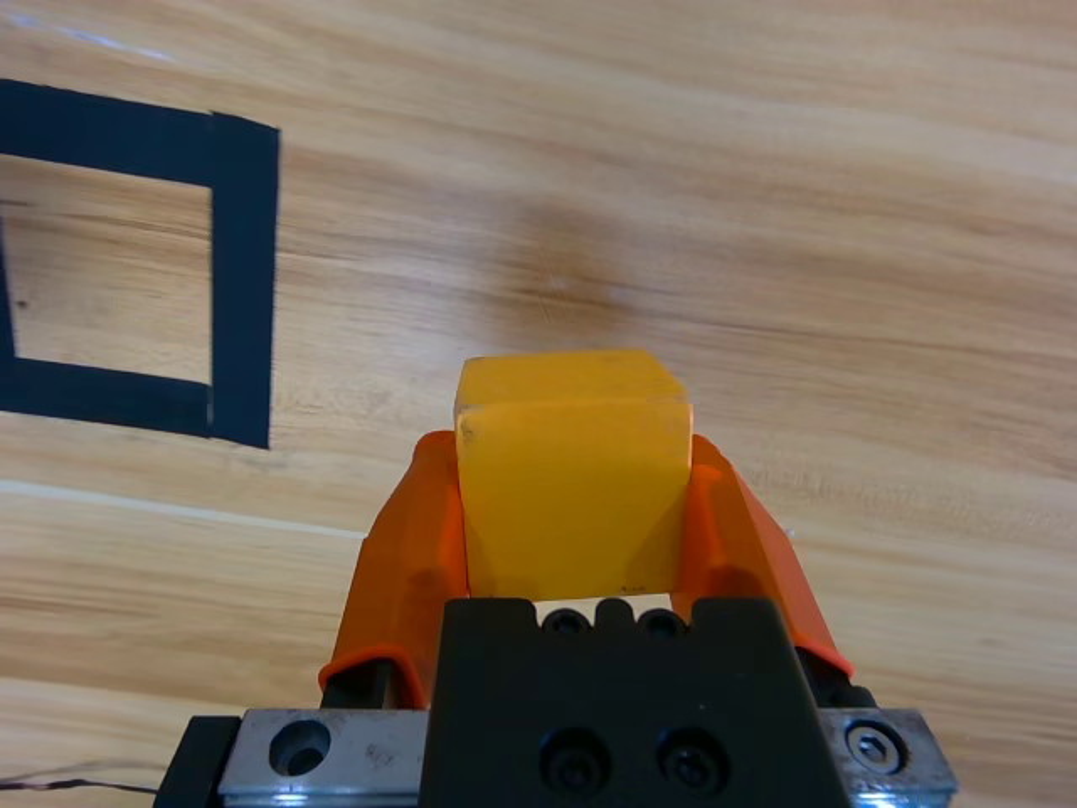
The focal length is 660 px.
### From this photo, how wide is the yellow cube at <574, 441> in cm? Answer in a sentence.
To fit around the yellow cube at <574, 441>, the fingers should spread 4.0 cm.

